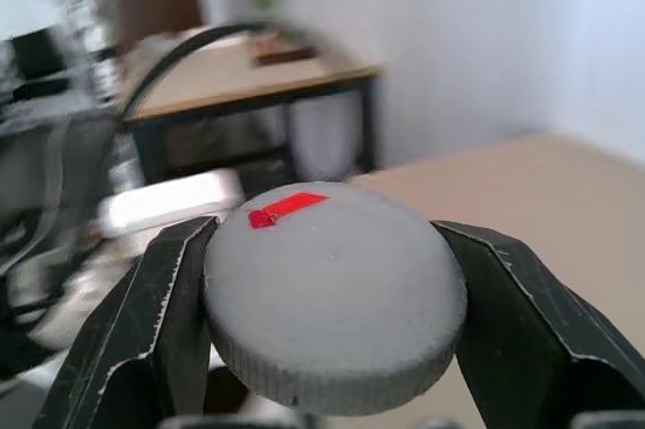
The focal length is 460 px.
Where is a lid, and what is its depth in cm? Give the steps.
Pixel: (341, 306)
Opposite edges: (204, 255), (456, 342)
Size in pixels = sqrt((456 - 204)^2 + (342 - 255)^2) = 267 px
Actual size: about 4.6 cm
Depth = focal length * actual size / size in pixels = 460 * 4.6 / 267 = 7.9 cm
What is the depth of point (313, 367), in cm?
6.8
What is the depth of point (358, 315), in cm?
7.4
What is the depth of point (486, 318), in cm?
7.6
